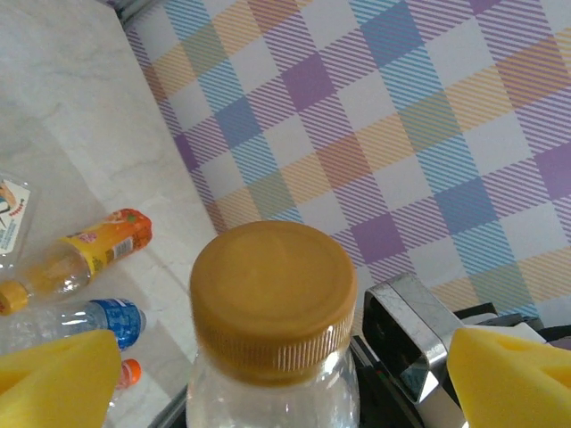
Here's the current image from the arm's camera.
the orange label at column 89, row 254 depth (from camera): 391 mm
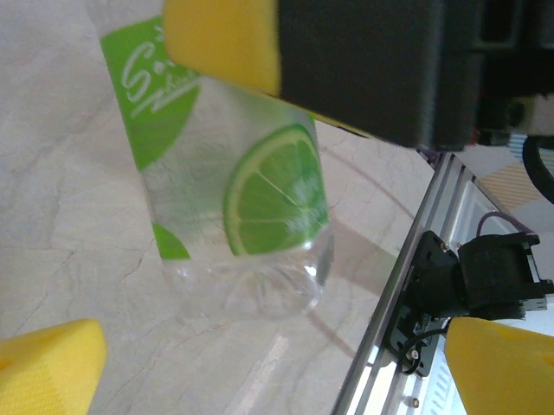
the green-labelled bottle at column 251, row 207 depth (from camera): 104 mm
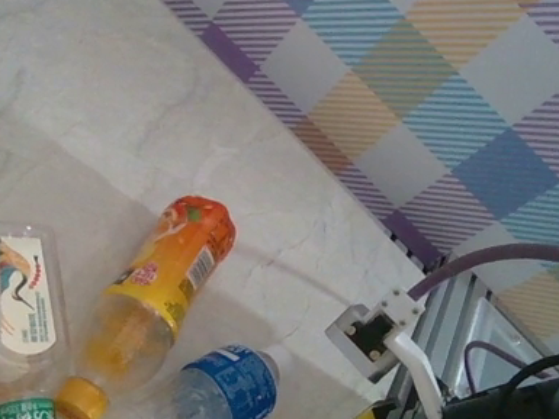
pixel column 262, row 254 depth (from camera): 559 mm
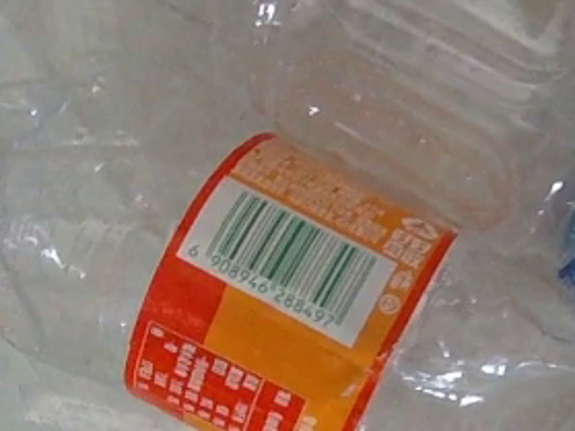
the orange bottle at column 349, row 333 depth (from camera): 129 mm
